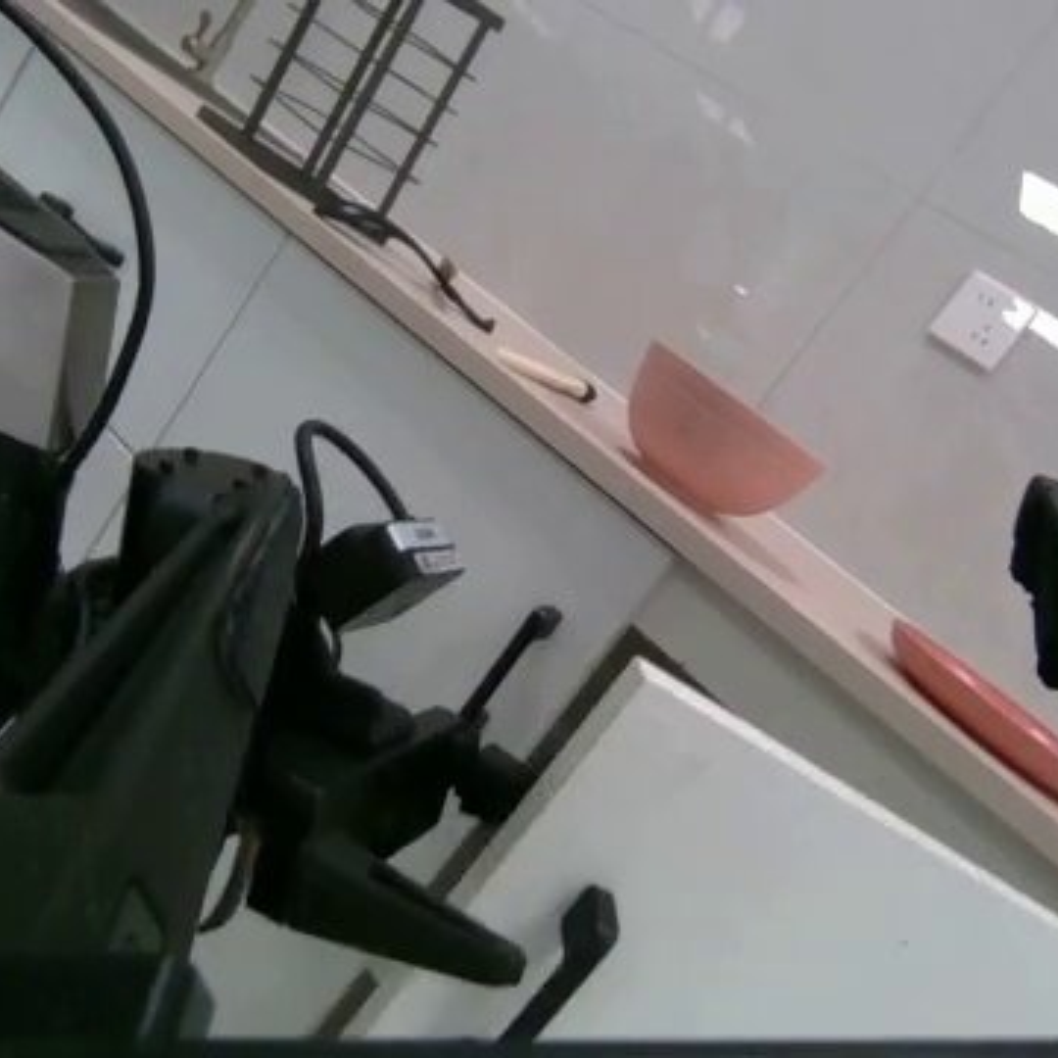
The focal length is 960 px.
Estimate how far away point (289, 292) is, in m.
0.708
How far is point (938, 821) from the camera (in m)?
0.496
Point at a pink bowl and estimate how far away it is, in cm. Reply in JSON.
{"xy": [724, 459], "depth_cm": 59.2}
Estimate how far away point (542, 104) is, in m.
1.308
